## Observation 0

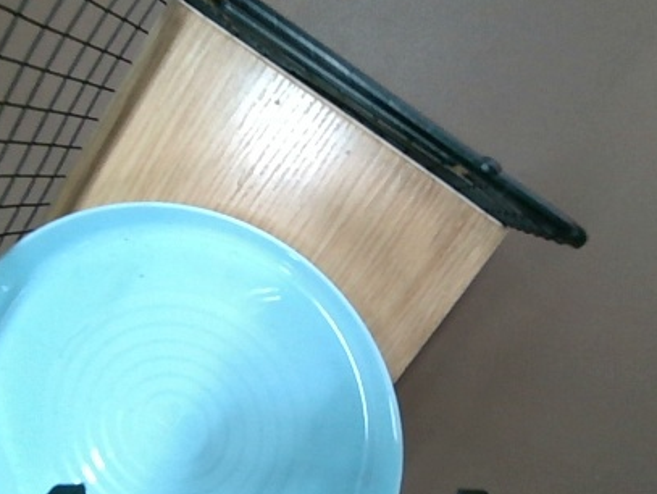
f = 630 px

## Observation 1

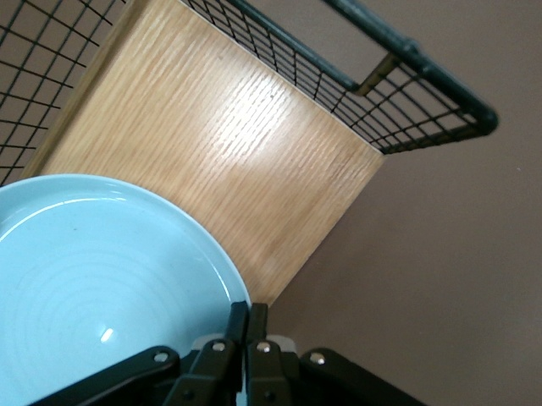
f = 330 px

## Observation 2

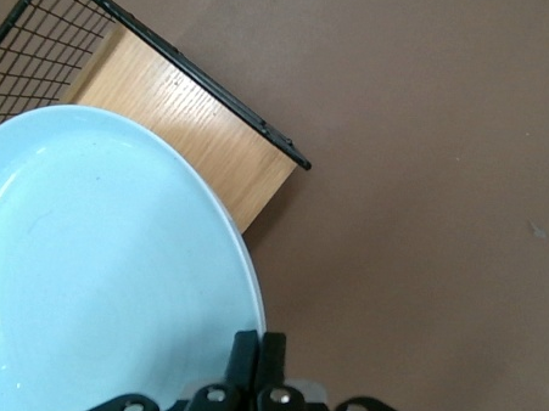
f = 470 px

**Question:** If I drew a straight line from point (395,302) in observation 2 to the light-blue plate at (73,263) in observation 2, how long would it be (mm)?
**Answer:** 396

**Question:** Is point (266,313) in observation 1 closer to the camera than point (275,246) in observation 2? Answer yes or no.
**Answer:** Yes.

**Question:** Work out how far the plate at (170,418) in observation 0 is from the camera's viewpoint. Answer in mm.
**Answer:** 252

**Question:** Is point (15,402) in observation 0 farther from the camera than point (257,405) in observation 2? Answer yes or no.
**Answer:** Yes.

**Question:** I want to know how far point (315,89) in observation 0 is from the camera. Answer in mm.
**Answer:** 233

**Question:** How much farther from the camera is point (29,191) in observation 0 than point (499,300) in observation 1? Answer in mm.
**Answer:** 85

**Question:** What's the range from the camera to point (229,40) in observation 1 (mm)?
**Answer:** 165

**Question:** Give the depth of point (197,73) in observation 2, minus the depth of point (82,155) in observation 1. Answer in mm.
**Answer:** 106

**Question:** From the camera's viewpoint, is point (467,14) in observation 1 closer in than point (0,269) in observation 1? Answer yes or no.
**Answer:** No.

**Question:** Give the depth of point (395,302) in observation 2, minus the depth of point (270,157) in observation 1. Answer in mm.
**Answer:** 346

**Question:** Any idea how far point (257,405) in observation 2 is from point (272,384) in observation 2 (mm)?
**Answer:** 10

